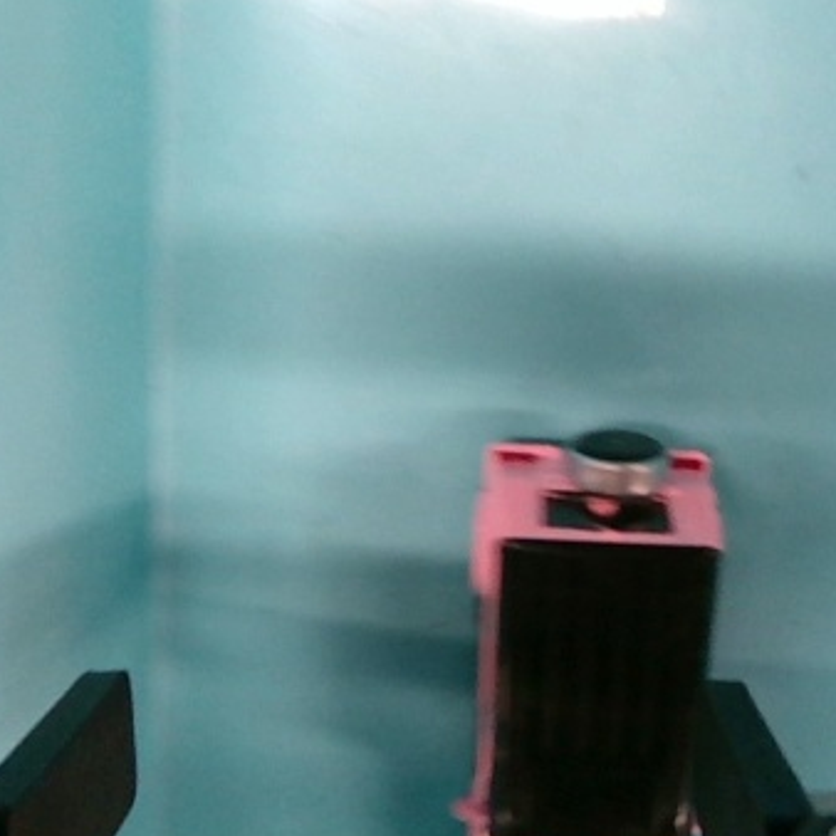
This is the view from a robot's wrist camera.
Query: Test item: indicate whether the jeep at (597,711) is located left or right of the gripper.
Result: right
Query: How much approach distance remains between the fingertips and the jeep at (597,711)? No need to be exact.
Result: 1in
